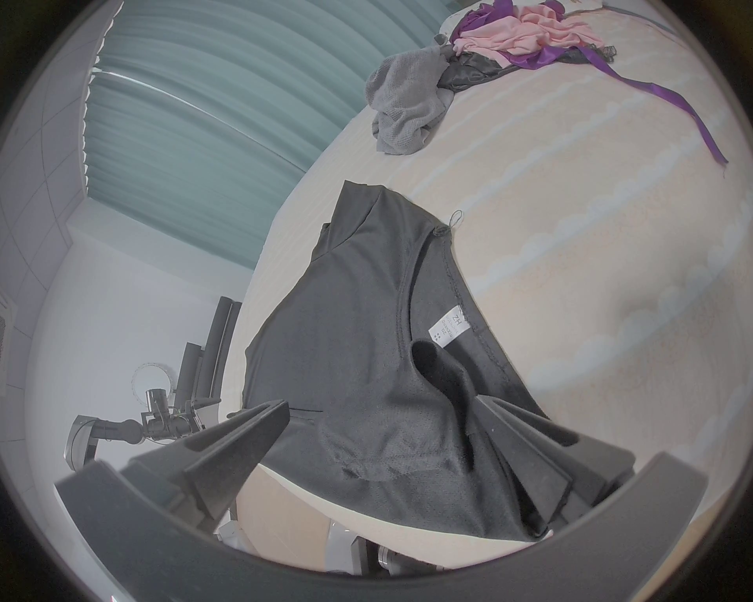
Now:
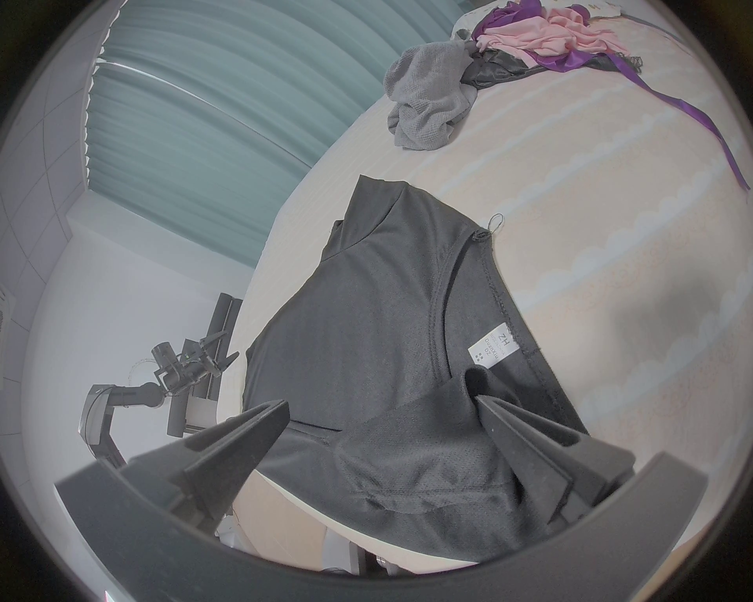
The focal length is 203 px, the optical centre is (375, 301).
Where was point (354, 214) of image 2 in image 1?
[339, 216]
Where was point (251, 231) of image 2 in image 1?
[249, 235]
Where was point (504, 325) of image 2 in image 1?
[457, 307]
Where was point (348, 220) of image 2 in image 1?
[335, 222]
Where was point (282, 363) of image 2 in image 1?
[278, 357]
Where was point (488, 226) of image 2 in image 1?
[450, 222]
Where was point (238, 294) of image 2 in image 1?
[238, 297]
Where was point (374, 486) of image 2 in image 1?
[349, 456]
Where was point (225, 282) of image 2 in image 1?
[225, 285]
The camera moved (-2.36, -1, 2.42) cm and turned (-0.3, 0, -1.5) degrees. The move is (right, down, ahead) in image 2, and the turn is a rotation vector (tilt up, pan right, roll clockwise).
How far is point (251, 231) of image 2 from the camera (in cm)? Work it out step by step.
Match in image 1: (249, 235)
Lens distortion: too large to triangulate
Estimated depth ~ 199.2 cm
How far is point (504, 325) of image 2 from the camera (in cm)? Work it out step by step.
Match in image 1: (457, 307)
Lens distortion: too large to triangulate
Estimated depth ~ 11.8 cm
